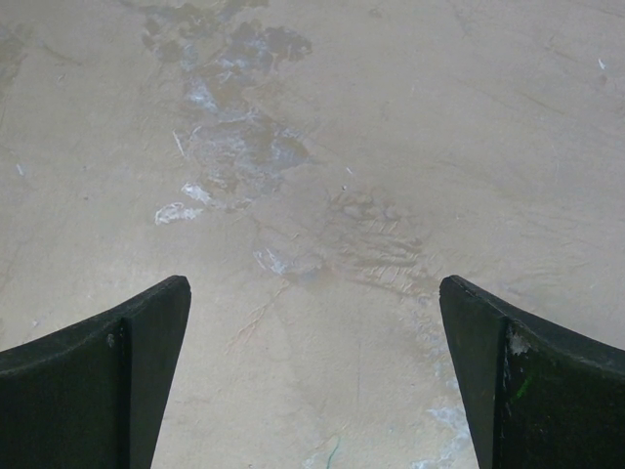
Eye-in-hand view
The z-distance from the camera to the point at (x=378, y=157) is 30.0 centimetres.
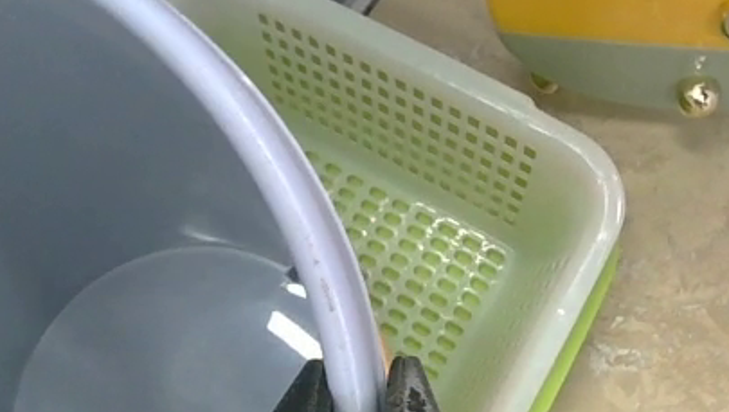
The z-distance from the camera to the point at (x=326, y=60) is 41.0 centimetres.
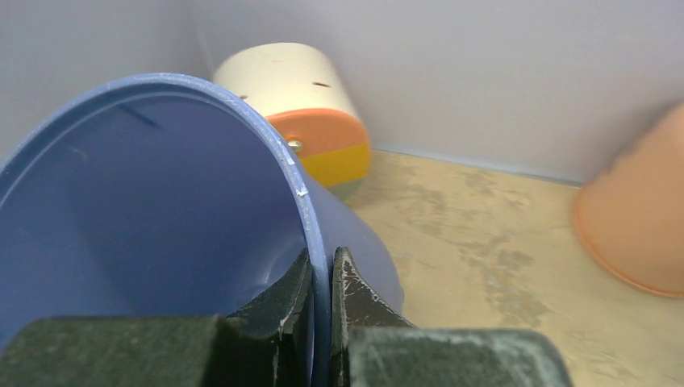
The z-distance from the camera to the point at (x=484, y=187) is 68.2 centimetres.
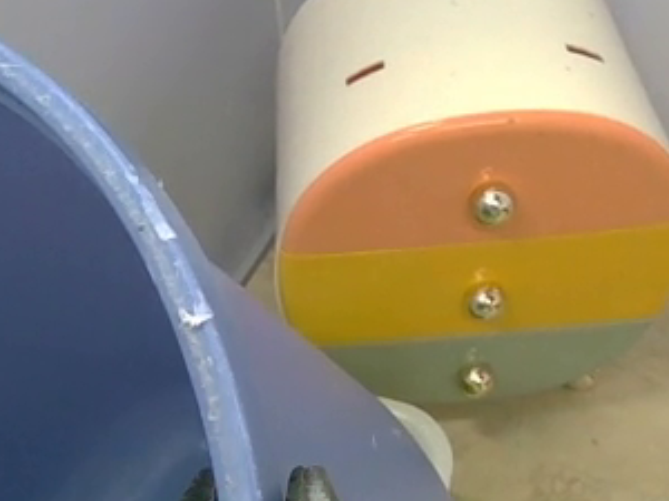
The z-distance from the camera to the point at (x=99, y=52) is 56.5 centimetres.
